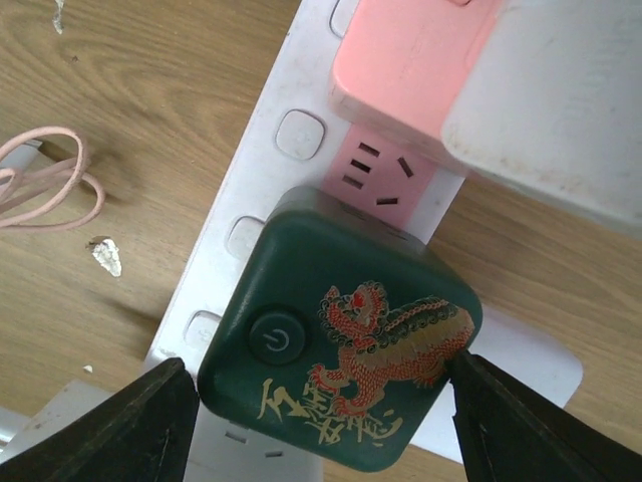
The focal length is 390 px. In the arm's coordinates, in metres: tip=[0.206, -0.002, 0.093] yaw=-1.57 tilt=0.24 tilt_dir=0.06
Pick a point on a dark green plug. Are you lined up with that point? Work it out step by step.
Dark green plug: at (341, 342)
Going straight down, the gripper lands at: (324, 377)
Error right in the image ~ 0.004 m
Error up in the image ~ 0.011 m
Image right, in the arm's axes = (cos(yaw), sin(yaw)) = (cos(-1.57), sin(-1.57)) = (0.001, -1.000)
Image up, in the arm's axes = (-sin(yaw), cos(yaw)) = (1.000, 0.001)
Move = error right * image right + error up * image up = 0.004 * (0.001, -1.000) + 0.011 * (1.000, 0.001) = (0.011, -0.004) m
New position = tip + move = (0.206, -0.002) + (0.011, -0.004) = (0.217, -0.006) m
Length of the move = sqrt(0.011**2 + (-0.004)**2) = 0.012 m
Lined up (within 0.02 m)? 0.012 < 0.02, so yes
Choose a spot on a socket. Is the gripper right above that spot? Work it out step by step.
Socket: at (263, 192)
Going straight down, the gripper lands at: (324, 377)
Error right in the image ~ -0.022 m
Error up in the image ~ 0.040 m
Image right, in the arm's axes = (cos(yaw), sin(yaw)) = (cos(-1.57), sin(-1.57)) = (0.001, -1.000)
Image up, in the arm's axes = (-sin(yaw), cos(yaw)) = (1.000, 0.001)
Move = error right * image right + error up * image up = -0.022 * (0.001, -1.000) + 0.040 * (1.000, 0.001) = (0.040, 0.022) m
New position = tip + move = (0.206, -0.002) + (0.040, 0.022) = (0.246, 0.020) m
Length of the move = sqrt(0.040**2 + 0.022**2) = 0.046 m
Lined up (within 0.02 m)? 0.046 >= 0.02, so no
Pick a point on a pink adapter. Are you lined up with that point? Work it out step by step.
Pink adapter: at (401, 70)
Going straight down, the gripper lands at: (324, 377)
Error right in the image ~ 0.015 m
Error up in the image ~ 0.068 m
Image right, in the arm's axes = (cos(yaw), sin(yaw)) = (cos(-1.57), sin(-1.57)) = (0.001, -1.000)
Image up, in the arm's axes = (-sin(yaw), cos(yaw)) = (1.000, 0.001)
Move = error right * image right + error up * image up = 0.015 * (0.001, -1.000) + 0.068 * (1.000, 0.001) = (0.068, -0.015) m
New position = tip + move = (0.206, -0.002) + (0.068, -0.015) = (0.274, -0.017) m
Length of the move = sqrt(0.068**2 + (-0.015)**2) = 0.070 m
Lined up (within 0.02 m)? 0.070 >= 0.02, so no
